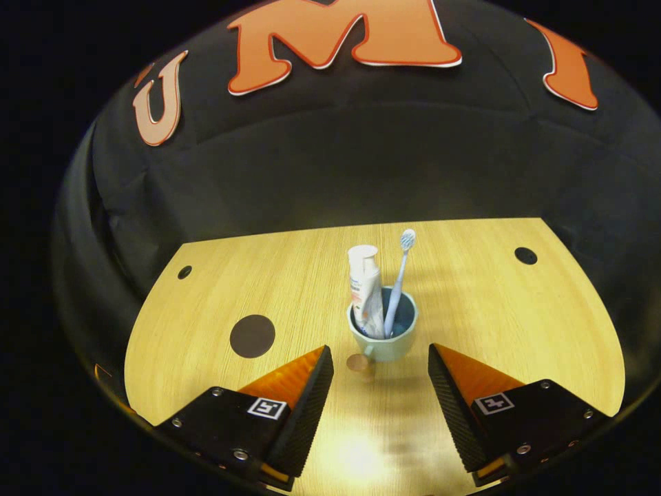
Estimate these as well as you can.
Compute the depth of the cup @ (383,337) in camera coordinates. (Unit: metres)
I'd estimate 0.212 metres.
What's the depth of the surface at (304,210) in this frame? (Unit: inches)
The depth is 19.1 inches.
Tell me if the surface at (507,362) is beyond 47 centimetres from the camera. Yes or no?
no
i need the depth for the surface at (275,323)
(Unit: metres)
Depth: 0.348 metres.
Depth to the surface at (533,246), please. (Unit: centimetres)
Estimated at 32.5 centimetres.
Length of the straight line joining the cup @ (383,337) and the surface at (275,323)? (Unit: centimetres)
Best guess: 20.5 centimetres.
